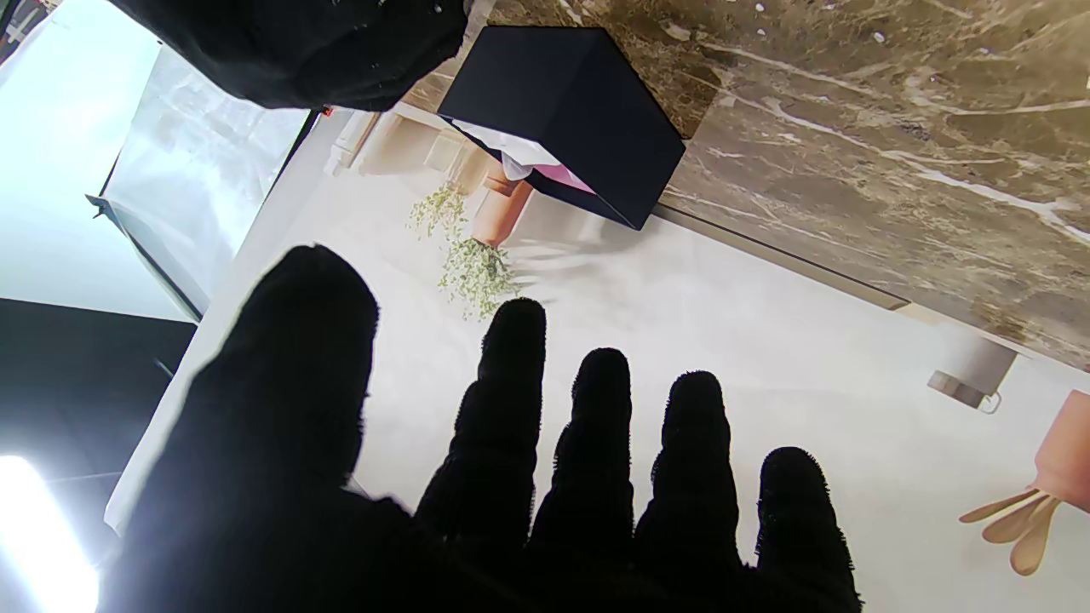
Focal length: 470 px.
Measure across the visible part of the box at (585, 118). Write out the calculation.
Real size ~ 17.1 cm
Opposite edges: (472, 55), (674, 169)
Apparent size = sqrt((674 - 472)**2 + (169 - 55)**2) = 232 px
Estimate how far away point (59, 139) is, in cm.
197.9
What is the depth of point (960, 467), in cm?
45.9
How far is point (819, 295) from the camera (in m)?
0.551
